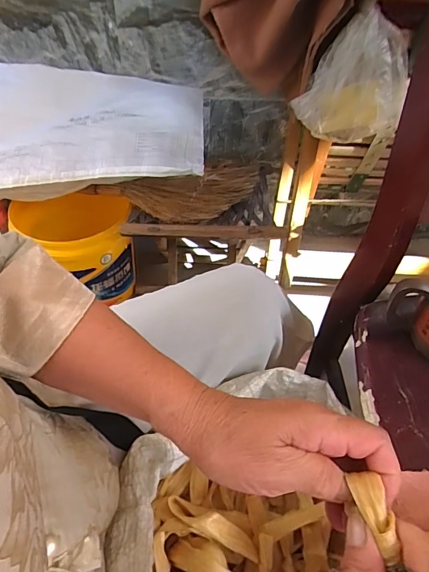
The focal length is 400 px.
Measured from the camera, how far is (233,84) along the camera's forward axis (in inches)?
35.35

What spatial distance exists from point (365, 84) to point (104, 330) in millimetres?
584

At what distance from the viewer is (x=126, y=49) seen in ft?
2.790

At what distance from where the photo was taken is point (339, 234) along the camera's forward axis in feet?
4.025

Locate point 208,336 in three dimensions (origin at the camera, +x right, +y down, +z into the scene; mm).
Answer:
(-7, 57, 455)

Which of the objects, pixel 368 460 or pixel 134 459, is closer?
pixel 368 460

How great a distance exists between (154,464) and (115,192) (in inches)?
23.05

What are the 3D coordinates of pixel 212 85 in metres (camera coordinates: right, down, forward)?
(-0.005, -0.459, 0.909)

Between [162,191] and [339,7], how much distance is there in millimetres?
435

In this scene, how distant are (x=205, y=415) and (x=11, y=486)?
4.66 inches

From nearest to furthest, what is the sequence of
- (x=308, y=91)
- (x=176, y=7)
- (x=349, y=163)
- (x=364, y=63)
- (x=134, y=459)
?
(x=134, y=459)
(x=364, y=63)
(x=308, y=91)
(x=176, y=7)
(x=349, y=163)

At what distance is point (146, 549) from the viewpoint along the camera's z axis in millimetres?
389

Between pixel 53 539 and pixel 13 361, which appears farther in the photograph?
pixel 13 361

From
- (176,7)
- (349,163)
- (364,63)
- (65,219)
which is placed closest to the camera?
(364,63)

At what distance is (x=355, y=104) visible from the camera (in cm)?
64.5

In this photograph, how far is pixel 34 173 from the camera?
0.725 m

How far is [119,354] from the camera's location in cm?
27.1

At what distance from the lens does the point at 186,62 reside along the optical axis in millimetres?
877

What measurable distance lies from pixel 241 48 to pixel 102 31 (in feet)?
1.069

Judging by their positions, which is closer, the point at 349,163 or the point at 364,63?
the point at 364,63

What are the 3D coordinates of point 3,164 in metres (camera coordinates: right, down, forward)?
(-0.404, -0.233, 0.759)

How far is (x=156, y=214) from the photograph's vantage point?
2.563 ft

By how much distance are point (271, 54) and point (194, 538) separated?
762 mm
